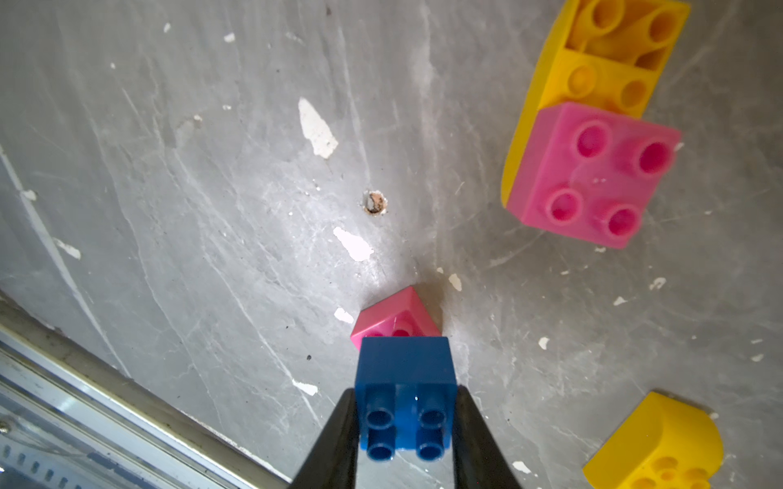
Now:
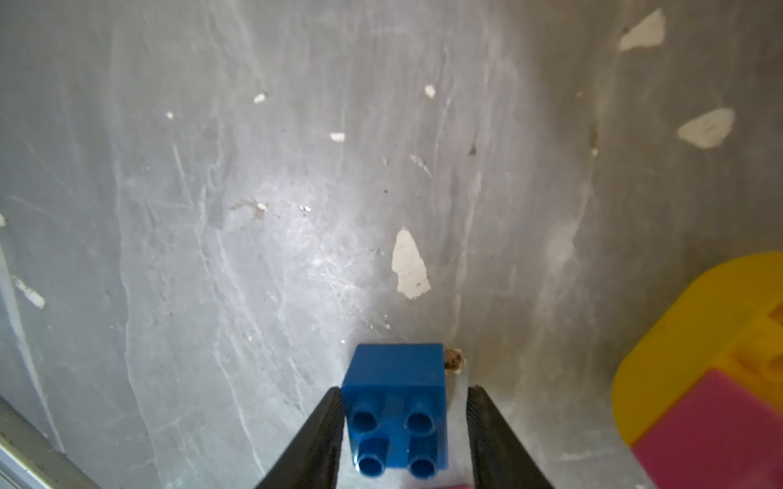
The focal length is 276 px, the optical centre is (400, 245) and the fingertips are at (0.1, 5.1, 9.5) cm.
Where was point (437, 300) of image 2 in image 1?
[347, 152]
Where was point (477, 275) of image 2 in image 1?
[368, 119]
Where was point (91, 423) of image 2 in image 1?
[141, 345]
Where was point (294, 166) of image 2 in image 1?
[208, 75]
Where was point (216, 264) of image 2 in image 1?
[182, 178]
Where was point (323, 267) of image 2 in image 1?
[255, 153]
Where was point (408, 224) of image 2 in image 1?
[303, 93]
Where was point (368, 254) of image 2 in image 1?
[283, 131]
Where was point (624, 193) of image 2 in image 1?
[455, 3]
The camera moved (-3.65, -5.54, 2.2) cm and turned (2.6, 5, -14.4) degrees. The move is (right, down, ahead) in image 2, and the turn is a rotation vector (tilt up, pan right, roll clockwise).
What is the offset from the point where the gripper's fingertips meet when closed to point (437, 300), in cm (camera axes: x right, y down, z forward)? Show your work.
In image 1: (347, 152)
Lens distortion: small
With the camera's turn undone = (347, 152) rotated by (-2.6, -5, 14.4) degrees = (346, 151)
Parallax in y = 151 - 300 = -149 px
Pixels from centre = 151 - 245 = -94 px
Depth = (focal length * move down - pixels from centre * move ahead) / parallax = (276 * (-5.54) - (-94) * 2.2) / (-149) = (-1529.04 - (-206.8)) / (-149) = -1322.24 / (-149) = 8.9 cm
Right of the camera = (x - centre x) * depth / focal length = (437 - 400) * 8.9 / 276 = 1.2 cm
Down from the camera = (y - centre y) * depth / focal length = (300 - 245) * 8.9 / 276 = 1.8 cm
Offset = (right, down, depth) - fingertips = (1.2, 1.8, 8.9) - (0.1, 5.1, 9.5) = (1.1, -3.3, -0.6) cm
Is that point where the fingertips would close? no
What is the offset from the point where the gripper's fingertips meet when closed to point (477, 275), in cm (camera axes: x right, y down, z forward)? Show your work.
In image 1: (368, 119)
Lens distortion: small
With the camera's turn undone = (368, 119) rotated by (-2.6, -5, 14.4) degrees = (375, 126)
Parallax in y = 126 - 275 = -149 px
Pixels from centre = 126 - 245 = -119 px
Depth = (focal length * move down - pixels from centre * move ahead) / parallax = (276 * (-5.54) - (-119) * 2.2) / (-149) = (-1529.04 - (-261.8)) / (-149) = -1267.24 / (-149) = 8.5 cm
Right of the camera = (x - centre x) * depth / focal length = (477 - 400) * 8.5 / 276 = 2.4 cm
Down from the camera = (y - centre y) * depth / focal length = (275 - 245) * 8.5 / 276 = 0.9 cm
Offset = (right, down, depth) - fingertips = (2.4, 0.9, 8.5) - (0.1, 5.1, 9.5) = (2.3, -4.2, -1.0) cm
Is that point where the fingertips would close? no
